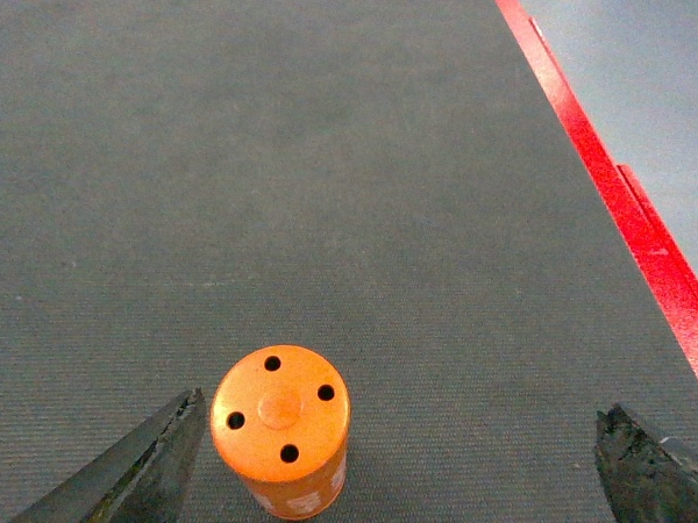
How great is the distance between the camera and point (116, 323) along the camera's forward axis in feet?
0.816

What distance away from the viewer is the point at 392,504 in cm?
19.5

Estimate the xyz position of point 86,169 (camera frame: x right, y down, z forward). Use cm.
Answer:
(-18.6, -6.6, 33.2)

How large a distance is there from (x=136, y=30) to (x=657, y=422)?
54.1 centimetres

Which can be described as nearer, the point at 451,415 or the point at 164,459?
the point at 164,459

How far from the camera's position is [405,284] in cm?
27.1

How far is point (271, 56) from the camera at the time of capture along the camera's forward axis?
1.476 feet

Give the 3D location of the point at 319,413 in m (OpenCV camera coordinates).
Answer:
(-0.009, 0.046, 0.139)

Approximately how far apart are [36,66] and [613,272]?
496mm

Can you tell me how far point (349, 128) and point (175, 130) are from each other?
0.136m

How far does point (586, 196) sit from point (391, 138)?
150mm

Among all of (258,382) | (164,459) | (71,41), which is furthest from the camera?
(71,41)

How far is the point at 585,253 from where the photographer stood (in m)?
0.292

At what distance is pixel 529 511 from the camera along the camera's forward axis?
0.636 ft

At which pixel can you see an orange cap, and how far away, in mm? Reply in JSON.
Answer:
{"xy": [282, 431], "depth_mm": 136}

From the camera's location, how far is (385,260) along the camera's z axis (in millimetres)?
283

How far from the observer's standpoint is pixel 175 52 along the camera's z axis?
0.448 metres

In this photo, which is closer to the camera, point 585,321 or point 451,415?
point 451,415
